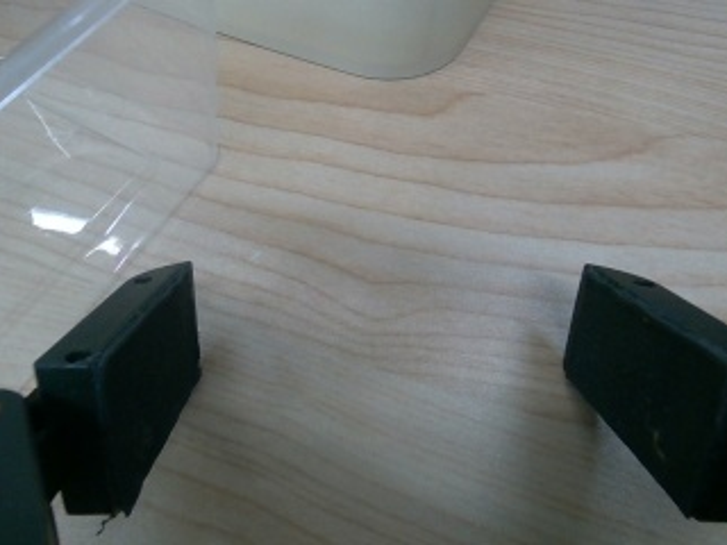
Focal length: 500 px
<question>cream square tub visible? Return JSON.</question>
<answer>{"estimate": true}</answer>
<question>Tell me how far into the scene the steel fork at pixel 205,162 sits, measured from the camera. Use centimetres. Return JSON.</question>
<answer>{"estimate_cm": null}</answer>
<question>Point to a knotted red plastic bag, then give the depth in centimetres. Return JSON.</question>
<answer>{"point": null, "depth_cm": null}</answer>
